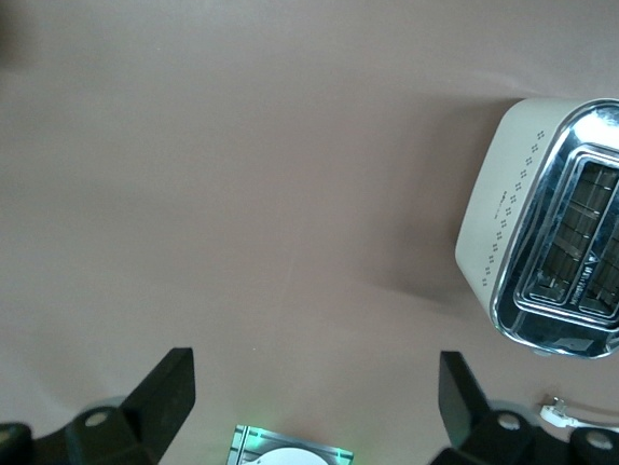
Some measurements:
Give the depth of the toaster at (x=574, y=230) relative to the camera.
About 41.3 centimeters.
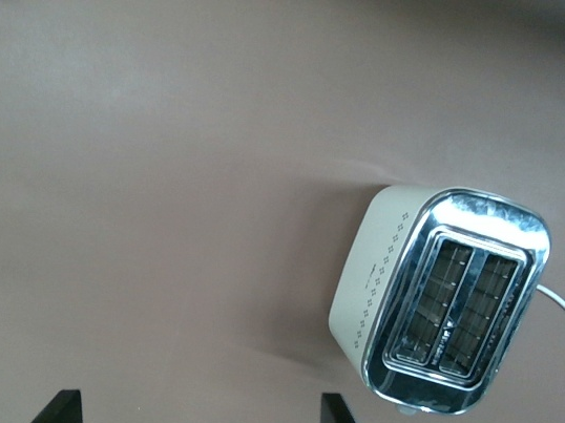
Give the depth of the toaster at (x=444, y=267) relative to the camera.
About 45.9 centimeters.
